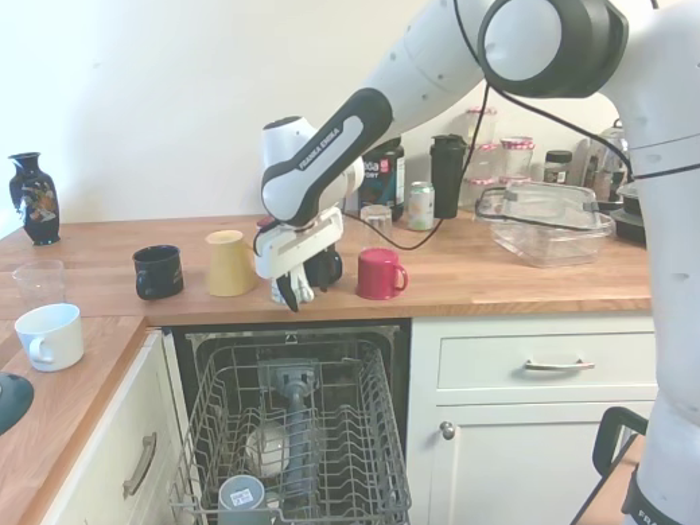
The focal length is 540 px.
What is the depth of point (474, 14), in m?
0.554
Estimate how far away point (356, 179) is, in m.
0.831
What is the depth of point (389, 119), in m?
0.648
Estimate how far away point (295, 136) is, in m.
0.845
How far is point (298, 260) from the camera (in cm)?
96.6
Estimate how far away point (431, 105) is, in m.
0.642
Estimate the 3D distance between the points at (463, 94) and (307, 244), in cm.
40.5
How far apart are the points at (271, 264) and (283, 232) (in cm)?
6.0
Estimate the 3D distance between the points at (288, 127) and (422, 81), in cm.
26.7
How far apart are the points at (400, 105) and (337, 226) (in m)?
0.390
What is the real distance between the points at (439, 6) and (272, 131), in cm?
33.1
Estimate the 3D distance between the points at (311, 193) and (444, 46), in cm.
25.0
